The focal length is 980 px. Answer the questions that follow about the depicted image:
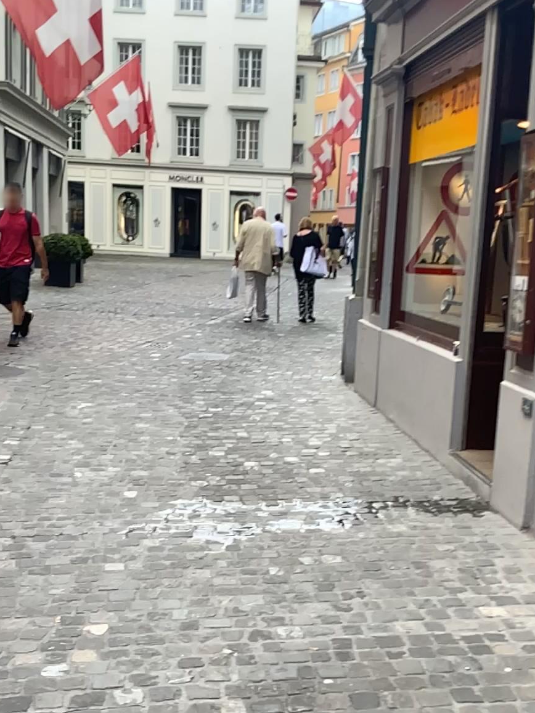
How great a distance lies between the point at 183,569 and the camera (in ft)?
13.1

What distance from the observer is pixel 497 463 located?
4764 mm

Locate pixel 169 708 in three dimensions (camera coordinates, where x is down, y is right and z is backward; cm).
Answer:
(104, -29, -285)

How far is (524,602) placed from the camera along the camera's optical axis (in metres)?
3.66

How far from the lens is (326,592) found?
12.4ft

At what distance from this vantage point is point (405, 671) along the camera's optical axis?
10.2 feet

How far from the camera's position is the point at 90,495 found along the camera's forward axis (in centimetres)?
495

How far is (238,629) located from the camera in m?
3.43

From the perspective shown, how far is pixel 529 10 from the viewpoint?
4865mm

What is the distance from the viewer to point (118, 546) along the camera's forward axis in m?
4.25
